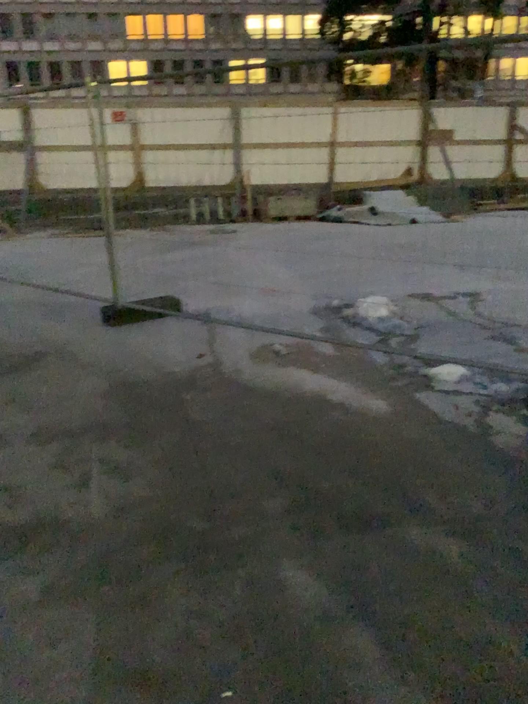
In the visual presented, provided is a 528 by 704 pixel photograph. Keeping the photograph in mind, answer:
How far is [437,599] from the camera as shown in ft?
6.47

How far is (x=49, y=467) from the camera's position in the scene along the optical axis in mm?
2822

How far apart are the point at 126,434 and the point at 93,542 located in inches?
35.0

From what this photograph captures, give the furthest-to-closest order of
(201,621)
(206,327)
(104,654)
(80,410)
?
(206,327) → (80,410) → (201,621) → (104,654)

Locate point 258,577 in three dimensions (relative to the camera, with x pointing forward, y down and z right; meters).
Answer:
(2.09, 0.84, -0.02)

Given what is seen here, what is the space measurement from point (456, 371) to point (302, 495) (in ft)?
5.57

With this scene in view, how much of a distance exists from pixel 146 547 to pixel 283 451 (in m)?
0.91

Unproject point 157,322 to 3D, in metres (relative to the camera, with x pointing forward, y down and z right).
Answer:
(4.93, -0.19, -0.90)

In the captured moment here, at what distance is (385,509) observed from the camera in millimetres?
2469

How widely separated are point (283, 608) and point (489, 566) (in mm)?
775

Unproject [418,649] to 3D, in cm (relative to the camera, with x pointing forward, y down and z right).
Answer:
(178, 93, 48)

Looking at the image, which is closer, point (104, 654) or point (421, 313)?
point (104, 654)

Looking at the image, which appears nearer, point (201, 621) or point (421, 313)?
point (201, 621)

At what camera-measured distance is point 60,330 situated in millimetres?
4797

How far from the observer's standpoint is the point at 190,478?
8.87 feet

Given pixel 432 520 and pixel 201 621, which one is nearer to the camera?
pixel 201 621

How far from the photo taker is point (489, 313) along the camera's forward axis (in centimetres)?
482

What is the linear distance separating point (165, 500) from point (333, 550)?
0.77m

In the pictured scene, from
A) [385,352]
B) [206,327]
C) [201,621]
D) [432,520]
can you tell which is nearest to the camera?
[201,621]

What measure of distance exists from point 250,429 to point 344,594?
1.26m

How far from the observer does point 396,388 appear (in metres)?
3.63

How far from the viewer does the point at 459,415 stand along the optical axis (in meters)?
3.26

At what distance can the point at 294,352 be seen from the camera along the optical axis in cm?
425
